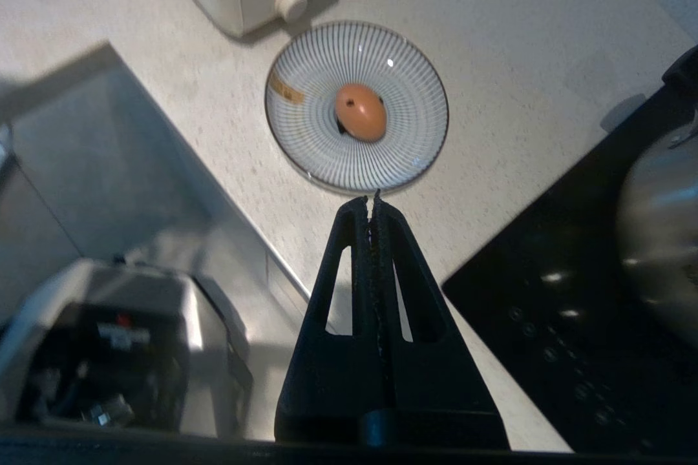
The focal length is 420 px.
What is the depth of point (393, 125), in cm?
42.6
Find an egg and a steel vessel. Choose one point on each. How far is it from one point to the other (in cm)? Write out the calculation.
Egg: at (359, 110), depth: about 38.4 cm
Steel vessel: at (674, 227), depth: about 35.2 cm
Offset across the image: about 28.8 cm
Depth offset = 38.4 - 35.2 = 3.2 cm
Total distance = sqrt(offset across the image^2 + depth offset^2) = sqrt(28.8^2 + 3.2^2) = 29.0 cm
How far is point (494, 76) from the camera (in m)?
0.470
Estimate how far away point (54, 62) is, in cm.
39.1
